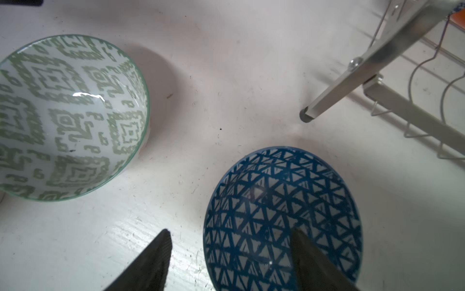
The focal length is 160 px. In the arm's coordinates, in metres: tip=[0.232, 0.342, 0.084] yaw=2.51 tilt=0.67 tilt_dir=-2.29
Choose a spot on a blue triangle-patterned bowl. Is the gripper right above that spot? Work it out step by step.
Blue triangle-patterned bowl: at (281, 216)
Spot straight below the gripper: (225, 215)
Gap right in the image ≈ 0.058 m
Gap up in the image ≈ -0.005 m
Image right, in the arm's axes = (cos(yaw), sin(yaw)) = (cos(2.51), sin(2.51)) = (-0.807, 0.590)
Image up, in the arm's axes = (-sin(yaw), cos(yaw)) = (-0.590, -0.807)
Move = gap right × image right + gap up × image up = 0.058 × (-0.807, 0.590) + (-0.005) × (-0.590, -0.807) = (-0.044, 0.038) m
New position = tip + move = (0.232, 0.342) + (-0.044, 0.038) = (0.188, 0.380) m
Distance to move = √((-0.044)² + 0.038²) = 0.058 m
Lined up (within 0.02 m)? 0.058 ≥ 0.02, so no
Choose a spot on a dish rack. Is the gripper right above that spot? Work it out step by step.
Dish rack: at (364, 68)
Spot straight below the gripper: (225, 215)
Gap right in the image ≈ 0.092 m
Gap up in the image ≈ 0.100 m
Image right, in the arm's axes = (cos(yaw), sin(yaw)) = (cos(2.51), sin(2.51)) = (-0.807, 0.590)
Image up, in the arm's axes = (-sin(yaw), cos(yaw)) = (-0.590, -0.807)
Move = gap right × image right + gap up × image up = 0.092 × (-0.807, 0.590) + 0.100 × (-0.590, -0.807) = (-0.133, -0.026) m
New position = tip + move = (0.232, 0.342) + (-0.133, -0.026) = (0.099, 0.316) m
Distance to move = √((-0.133)² + (-0.026)²) = 0.136 m
Lined up (within 0.02 m)? 0.136 ≥ 0.02, so no
